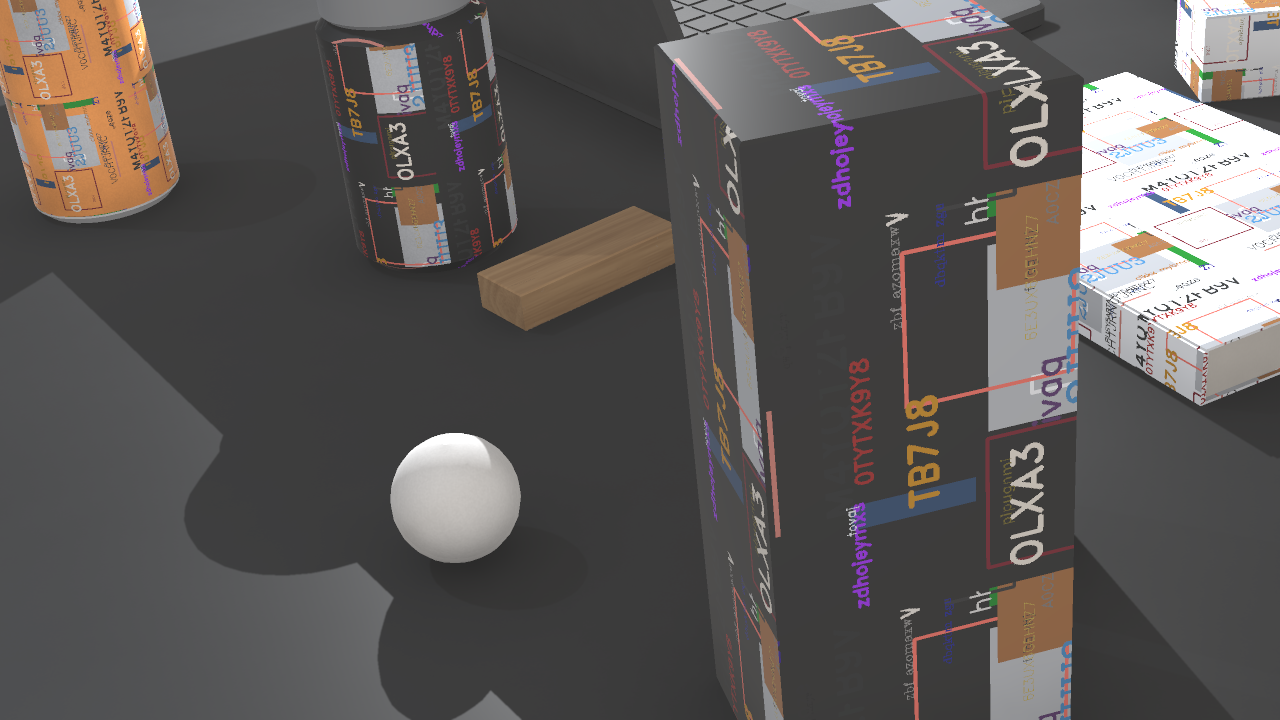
The estimated depth of the ball at (455, 498) from the camera is 548 mm.
Between pixel (328, 682) and the block at (577, 268), the lens is nearest to pixel (328, 682).
In this image, the depth of pixel (1003, 351) is roughly 407 mm.
The camera sees pixel (1264, 177) at a depth of 703 mm.
